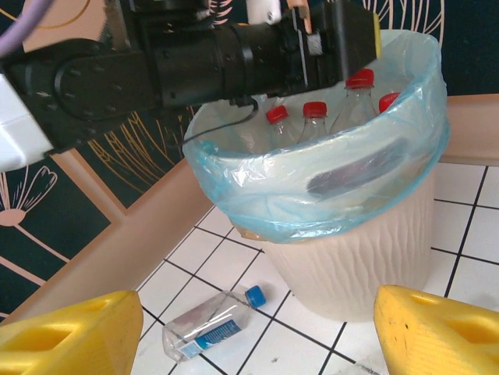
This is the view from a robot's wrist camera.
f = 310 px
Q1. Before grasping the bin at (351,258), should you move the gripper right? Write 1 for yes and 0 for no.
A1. 1

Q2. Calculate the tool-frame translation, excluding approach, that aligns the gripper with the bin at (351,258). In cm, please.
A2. Shift 9.9 cm to the right and 12.5 cm down.

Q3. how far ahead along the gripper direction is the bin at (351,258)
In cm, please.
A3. Close to 17.7 cm.

